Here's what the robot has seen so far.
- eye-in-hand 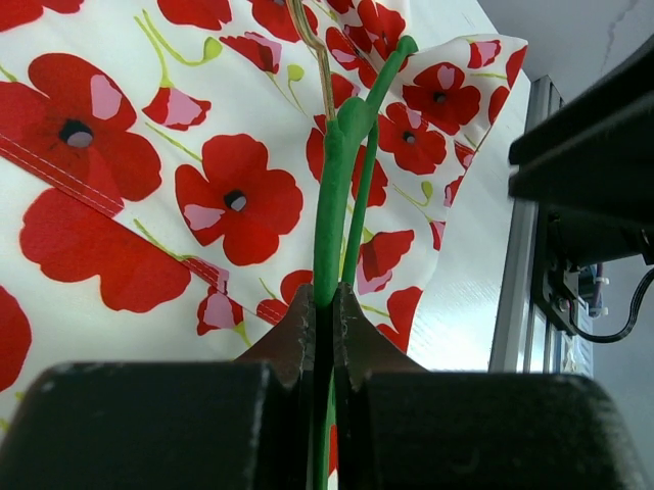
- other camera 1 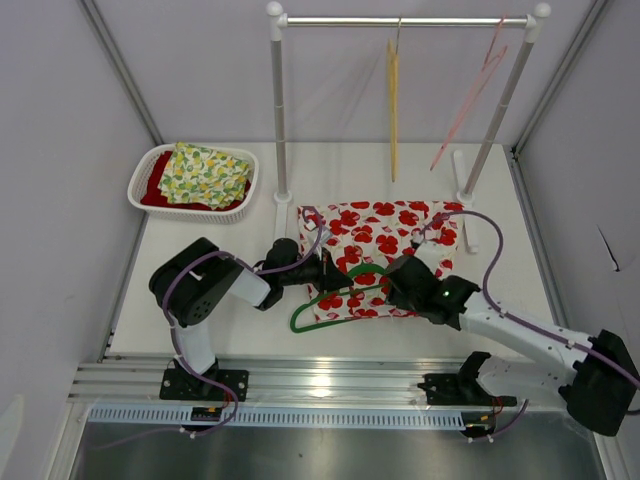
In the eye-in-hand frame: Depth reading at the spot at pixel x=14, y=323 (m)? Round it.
0.12
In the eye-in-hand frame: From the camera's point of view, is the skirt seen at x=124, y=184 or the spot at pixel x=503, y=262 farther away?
spot at pixel x=503, y=262
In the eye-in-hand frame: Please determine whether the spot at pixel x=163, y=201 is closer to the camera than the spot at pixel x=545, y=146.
Yes
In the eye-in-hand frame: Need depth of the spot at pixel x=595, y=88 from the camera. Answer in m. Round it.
0.18
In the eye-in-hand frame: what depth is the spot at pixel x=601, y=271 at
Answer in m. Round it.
0.48
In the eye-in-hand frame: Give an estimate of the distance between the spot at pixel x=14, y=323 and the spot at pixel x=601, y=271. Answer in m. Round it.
0.55
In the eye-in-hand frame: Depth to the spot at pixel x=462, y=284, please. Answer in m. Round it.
0.29
